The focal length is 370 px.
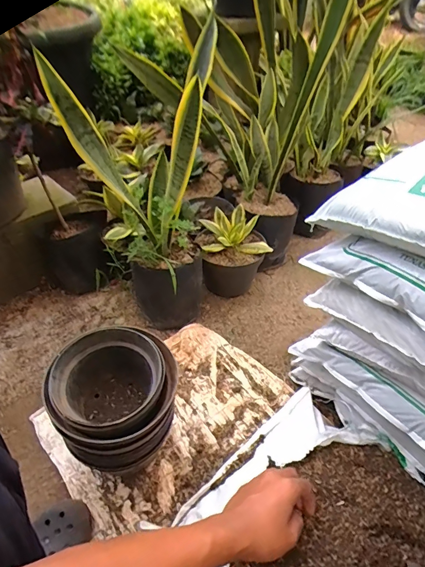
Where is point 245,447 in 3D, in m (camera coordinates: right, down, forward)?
(0.057, 0.282, 0.645)

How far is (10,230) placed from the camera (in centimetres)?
85.4

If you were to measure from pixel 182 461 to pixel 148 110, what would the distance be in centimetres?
124.1

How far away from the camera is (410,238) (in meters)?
0.45

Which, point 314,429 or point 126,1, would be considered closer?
point 314,429

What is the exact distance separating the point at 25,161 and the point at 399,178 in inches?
39.07

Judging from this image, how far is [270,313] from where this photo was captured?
927mm

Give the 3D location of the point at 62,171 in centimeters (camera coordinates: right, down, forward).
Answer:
(-52.7, -39.4, 131.3)

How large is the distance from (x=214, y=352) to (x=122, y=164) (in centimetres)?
65.3

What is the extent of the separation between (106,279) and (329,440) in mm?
623

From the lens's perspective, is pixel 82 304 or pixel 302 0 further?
pixel 302 0

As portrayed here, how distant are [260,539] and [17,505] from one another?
25.8cm

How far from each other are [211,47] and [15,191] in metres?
0.48

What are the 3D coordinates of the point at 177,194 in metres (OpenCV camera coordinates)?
(-0.066, -0.169, 0.712)

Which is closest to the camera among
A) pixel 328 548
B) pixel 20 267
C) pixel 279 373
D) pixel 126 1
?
pixel 328 548

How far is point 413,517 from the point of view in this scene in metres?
0.55

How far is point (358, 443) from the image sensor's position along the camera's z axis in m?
0.64

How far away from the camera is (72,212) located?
0.92 meters

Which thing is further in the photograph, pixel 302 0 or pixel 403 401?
pixel 302 0

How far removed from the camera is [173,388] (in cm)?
54.6

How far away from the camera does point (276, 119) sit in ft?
3.10

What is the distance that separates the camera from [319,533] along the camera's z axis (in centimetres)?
50.4

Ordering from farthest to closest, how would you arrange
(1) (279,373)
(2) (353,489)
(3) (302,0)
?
(3) (302,0), (1) (279,373), (2) (353,489)
